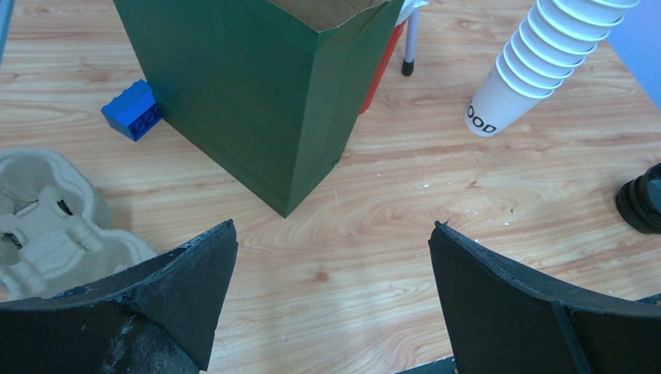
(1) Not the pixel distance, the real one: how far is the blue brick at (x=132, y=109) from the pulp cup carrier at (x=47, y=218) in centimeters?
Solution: approx. 15.3 centimeters
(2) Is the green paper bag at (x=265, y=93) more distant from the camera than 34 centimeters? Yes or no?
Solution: no
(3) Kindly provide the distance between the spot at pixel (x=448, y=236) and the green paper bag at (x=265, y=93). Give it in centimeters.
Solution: approx. 17.0 centimeters
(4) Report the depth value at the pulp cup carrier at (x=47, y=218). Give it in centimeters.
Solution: approx. 30.5 centimeters
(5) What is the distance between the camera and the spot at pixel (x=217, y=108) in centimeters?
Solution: approx. 30.7 centimeters
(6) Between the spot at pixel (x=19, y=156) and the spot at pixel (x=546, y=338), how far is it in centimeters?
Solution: approx. 38.9 centimeters
